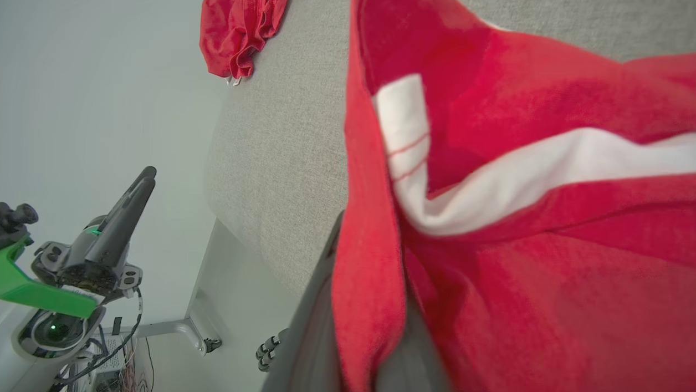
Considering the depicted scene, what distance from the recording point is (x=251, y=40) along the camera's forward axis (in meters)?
0.37

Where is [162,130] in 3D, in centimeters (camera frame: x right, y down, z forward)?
(-48.3, -17.1, 70.3)

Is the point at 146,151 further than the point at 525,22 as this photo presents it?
Yes

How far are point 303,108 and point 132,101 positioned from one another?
610 millimetres

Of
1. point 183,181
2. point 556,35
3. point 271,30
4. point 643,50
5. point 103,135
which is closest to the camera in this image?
point 643,50

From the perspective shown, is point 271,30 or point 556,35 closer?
point 556,35

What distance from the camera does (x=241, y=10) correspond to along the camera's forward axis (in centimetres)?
35.6

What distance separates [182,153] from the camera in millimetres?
743

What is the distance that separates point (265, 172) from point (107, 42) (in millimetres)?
578

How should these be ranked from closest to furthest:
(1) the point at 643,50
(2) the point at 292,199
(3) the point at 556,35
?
(1) the point at 643,50, (3) the point at 556,35, (2) the point at 292,199

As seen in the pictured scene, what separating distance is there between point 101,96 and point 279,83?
22.34 inches

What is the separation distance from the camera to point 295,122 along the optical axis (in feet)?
0.96

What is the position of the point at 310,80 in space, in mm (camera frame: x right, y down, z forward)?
(-39, -121, 285)

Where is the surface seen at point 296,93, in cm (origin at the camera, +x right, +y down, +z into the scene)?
(-5.6, -11.2, 29.9)

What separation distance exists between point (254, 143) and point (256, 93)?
73mm

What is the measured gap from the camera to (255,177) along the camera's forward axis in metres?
0.34

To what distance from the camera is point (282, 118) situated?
0.31 m

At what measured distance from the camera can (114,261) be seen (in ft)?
0.75

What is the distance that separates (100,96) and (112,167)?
176mm

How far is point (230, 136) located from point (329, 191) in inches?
9.92

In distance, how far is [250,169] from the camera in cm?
35.2

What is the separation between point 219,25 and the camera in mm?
393
